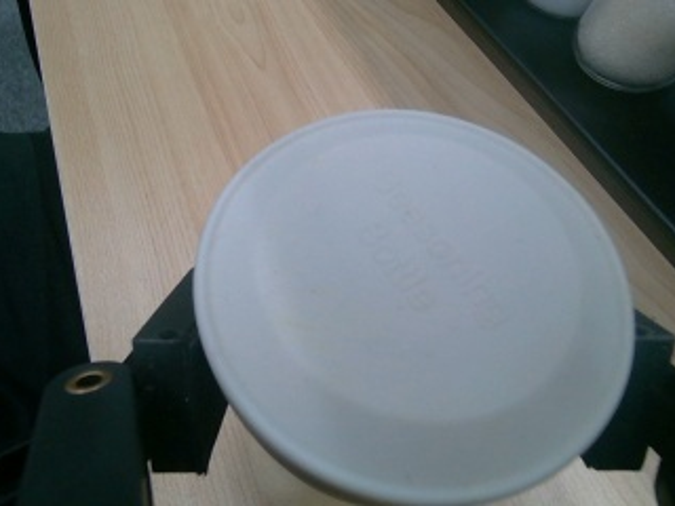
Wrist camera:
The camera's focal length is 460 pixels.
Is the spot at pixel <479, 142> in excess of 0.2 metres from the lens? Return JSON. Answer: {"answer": false}
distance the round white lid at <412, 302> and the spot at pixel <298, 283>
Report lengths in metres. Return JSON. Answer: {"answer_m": 0.018}
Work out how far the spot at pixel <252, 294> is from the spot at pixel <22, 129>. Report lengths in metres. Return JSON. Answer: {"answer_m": 1.296}
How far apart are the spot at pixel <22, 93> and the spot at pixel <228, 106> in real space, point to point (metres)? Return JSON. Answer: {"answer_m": 1.181}
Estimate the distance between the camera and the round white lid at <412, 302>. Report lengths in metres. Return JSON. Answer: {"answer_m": 0.071}
